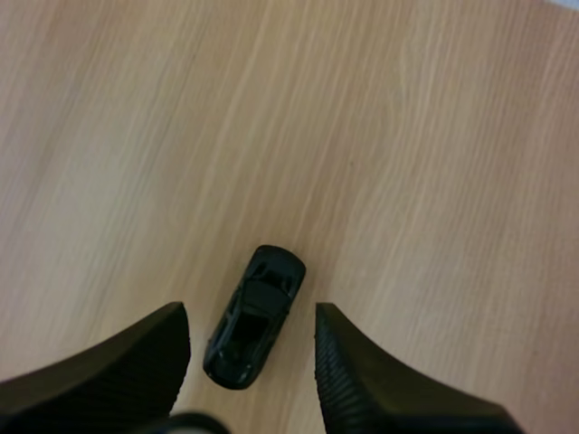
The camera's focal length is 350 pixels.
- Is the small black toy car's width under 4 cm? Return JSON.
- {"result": true}
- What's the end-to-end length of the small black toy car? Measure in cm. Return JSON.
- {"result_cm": 7.0}
